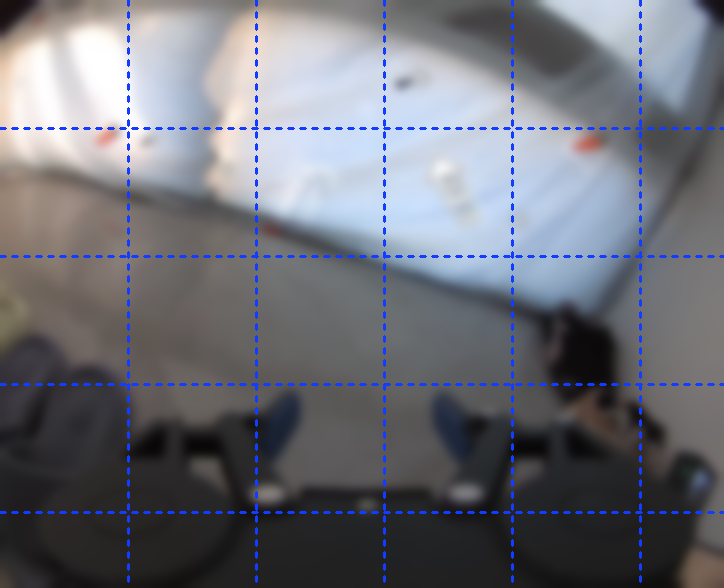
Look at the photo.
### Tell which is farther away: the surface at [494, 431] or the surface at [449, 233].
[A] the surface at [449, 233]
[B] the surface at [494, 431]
A

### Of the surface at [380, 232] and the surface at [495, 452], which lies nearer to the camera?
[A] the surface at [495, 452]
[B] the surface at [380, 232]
A

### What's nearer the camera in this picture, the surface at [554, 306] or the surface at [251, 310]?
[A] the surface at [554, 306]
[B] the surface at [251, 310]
B

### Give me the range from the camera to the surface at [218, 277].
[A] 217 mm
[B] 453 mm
B

